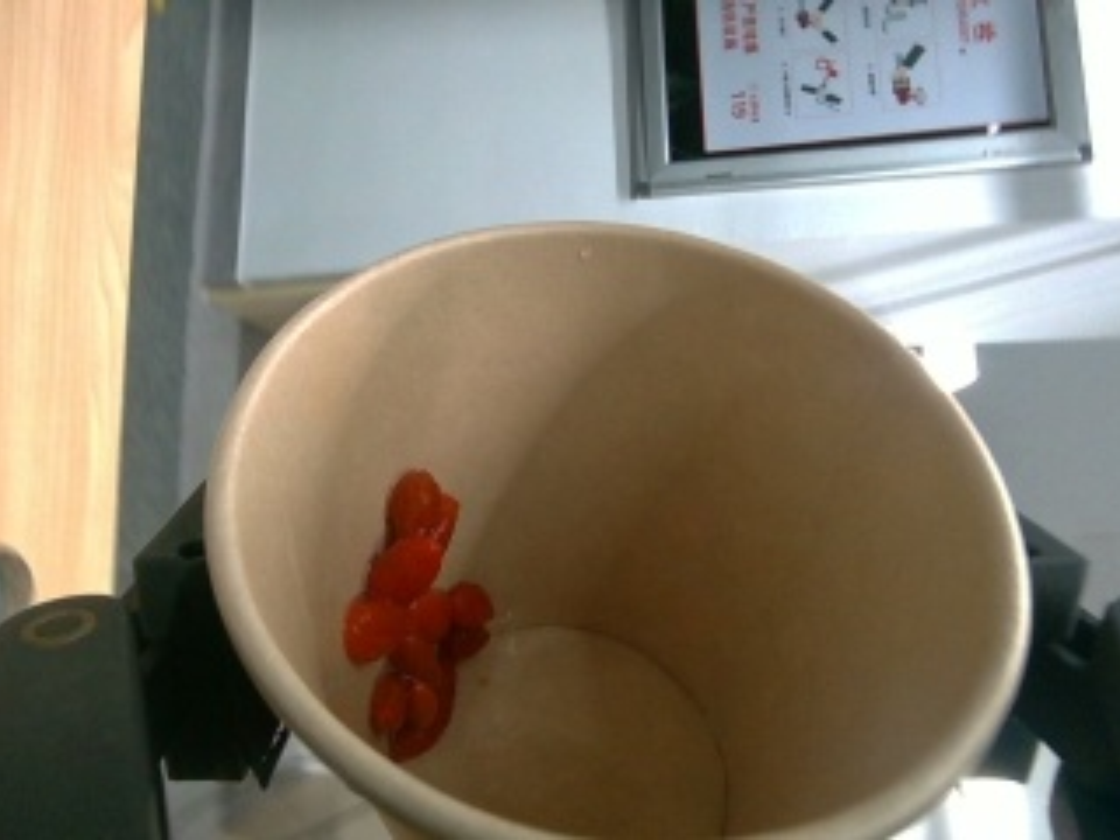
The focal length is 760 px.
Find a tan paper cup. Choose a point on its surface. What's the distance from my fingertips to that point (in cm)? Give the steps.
Where the fingertips would meet: at (562, 464), depth: about 11.2 cm
Tan paper cup: at (621, 526), depth: about 14.1 cm
Forward = object depth - fingertip depth = 14.1 - 11.2 = 2.9 cm
Right of the fingertips: about 1.3 cm
Down from the fingertips: about 1.3 cm
Distance = sqrt(forward^2 + right^2 + down^2) = sqrt(2.9^2 + 1.3^2 + 1.3^2) = 3.4 cm
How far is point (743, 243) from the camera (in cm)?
142.9
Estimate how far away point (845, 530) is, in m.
0.091
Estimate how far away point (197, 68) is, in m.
1.607
